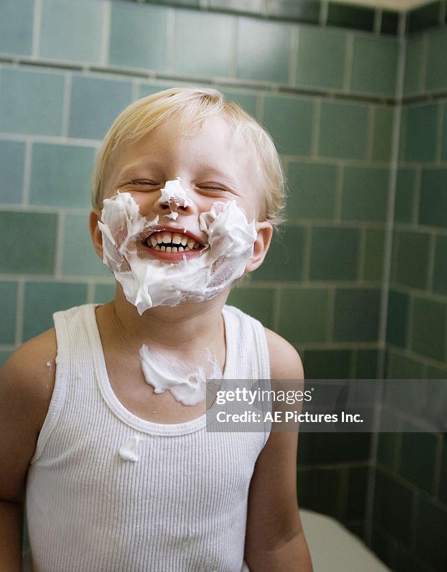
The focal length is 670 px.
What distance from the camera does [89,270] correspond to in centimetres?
132

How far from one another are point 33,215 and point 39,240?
48mm

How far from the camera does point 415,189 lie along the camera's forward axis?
57.0 inches

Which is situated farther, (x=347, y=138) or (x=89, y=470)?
(x=347, y=138)

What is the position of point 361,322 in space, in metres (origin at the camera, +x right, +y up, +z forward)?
(0.31, -0.08, 1.53)

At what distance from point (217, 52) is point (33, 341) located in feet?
2.57

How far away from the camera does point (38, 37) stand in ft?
4.07

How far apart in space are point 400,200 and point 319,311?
0.31 metres

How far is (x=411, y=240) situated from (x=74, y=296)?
2.37 feet

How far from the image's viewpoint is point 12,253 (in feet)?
4.16

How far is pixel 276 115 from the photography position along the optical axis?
1401mm

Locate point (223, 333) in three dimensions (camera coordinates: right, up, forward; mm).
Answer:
(0, -64, 899)

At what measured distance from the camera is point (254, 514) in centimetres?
89

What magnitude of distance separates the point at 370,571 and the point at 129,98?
3.17 feet

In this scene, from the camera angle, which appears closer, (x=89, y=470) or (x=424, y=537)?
(x=89, y=470)

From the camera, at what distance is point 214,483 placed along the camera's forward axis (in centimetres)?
80

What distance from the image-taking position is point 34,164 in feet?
4.14

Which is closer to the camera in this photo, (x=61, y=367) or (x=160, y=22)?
(x=61, y=367)

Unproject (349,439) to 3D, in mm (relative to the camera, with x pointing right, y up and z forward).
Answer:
(288, -350, 1538)

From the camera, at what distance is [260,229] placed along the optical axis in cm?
87

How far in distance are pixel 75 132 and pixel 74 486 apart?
2.41 feet

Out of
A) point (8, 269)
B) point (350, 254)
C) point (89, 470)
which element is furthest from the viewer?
point (350, 254)

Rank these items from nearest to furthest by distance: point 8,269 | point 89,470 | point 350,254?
point 89,470
point 8,269
point 350,254
